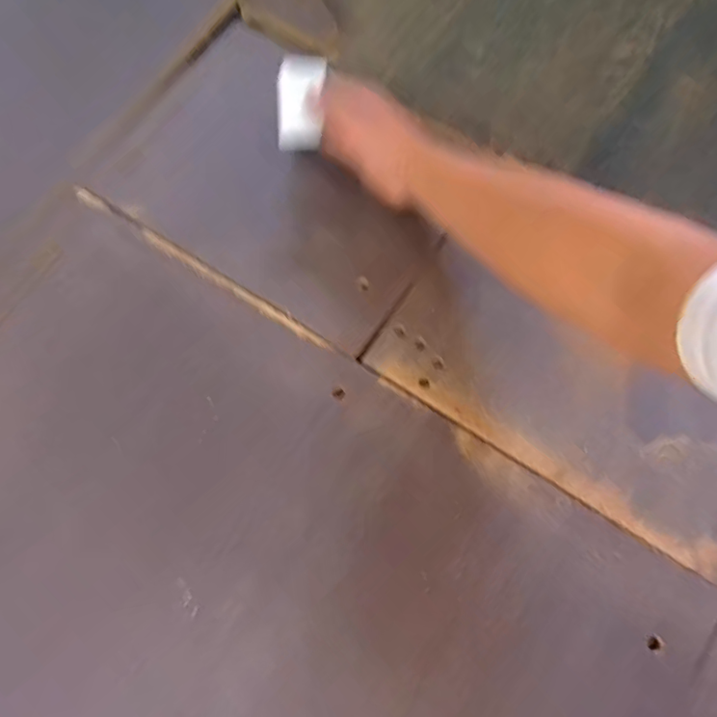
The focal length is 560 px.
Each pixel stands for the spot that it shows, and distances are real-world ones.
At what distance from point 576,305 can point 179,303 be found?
0.347 m

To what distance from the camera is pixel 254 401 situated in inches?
19.54

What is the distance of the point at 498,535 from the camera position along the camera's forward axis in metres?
0.454

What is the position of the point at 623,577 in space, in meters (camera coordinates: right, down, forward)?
(0.208, 0.173, 0.441)

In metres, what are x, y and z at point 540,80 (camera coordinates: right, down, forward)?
(0.201, -0.308, 0.620)

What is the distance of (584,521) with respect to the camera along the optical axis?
0.453m

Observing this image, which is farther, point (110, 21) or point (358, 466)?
point (110, 21)

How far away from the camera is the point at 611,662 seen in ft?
1.385

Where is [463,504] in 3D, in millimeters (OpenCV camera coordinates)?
(86, 120, 461)

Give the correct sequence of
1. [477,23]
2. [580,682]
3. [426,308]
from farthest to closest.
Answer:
[477,23] > [426,308] > [580,682]

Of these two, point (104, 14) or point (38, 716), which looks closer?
point (38, 716)

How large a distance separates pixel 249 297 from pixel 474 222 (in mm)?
218

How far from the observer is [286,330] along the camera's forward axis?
0.511 m

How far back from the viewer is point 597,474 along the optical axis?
0.463 meters

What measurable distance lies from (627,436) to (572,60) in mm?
412

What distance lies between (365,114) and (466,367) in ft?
0.796

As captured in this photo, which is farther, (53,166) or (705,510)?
(53,166)

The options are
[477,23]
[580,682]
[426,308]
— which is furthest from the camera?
[477,23]

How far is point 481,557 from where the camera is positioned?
17.70 inches

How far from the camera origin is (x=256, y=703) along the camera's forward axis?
0.447 m

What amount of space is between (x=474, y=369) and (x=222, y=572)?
27.3 centimetres

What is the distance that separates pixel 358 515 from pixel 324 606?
75 mm

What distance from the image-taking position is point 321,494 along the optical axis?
0.471 metres
